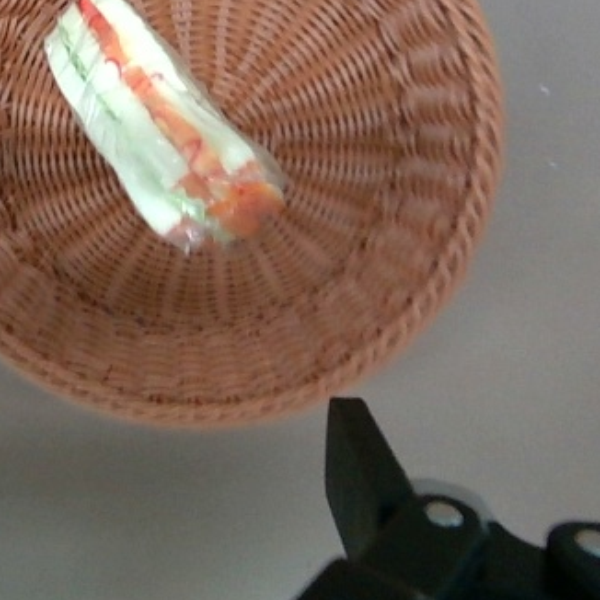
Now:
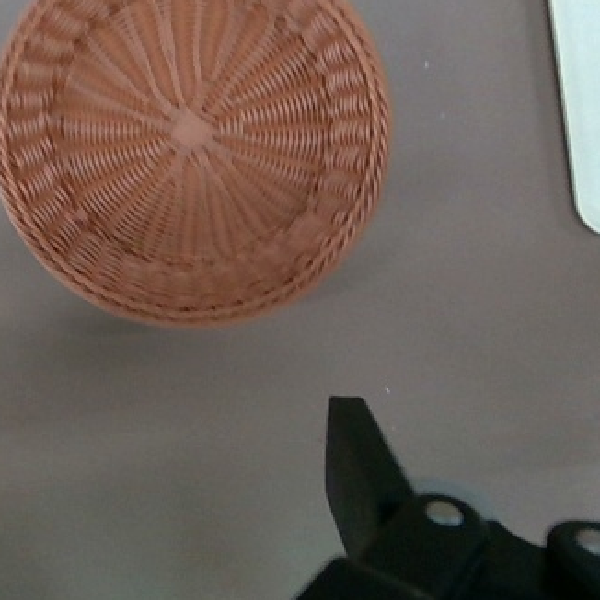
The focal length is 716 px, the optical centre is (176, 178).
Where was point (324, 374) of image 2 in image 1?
hidden
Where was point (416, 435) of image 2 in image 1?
hidden
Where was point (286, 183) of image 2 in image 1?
[324, 232]
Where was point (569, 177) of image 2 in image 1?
out of view
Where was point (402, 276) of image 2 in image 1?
[455, 372]
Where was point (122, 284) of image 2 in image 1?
[69, 349]
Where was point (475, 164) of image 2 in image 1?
[584, 236]
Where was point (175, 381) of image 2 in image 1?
[127, 471]
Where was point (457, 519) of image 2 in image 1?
on the gripper
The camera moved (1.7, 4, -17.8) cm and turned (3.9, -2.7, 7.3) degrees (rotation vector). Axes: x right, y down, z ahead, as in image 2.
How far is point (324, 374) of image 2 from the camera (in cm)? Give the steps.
Match in image 1: hidden, so can't triangulate
Depth by eye ≈ 60.6 cm
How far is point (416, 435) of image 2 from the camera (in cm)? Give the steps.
Match in image 1: hidden, so can't triangulate
Depth by eye ≈ 61.3 cm
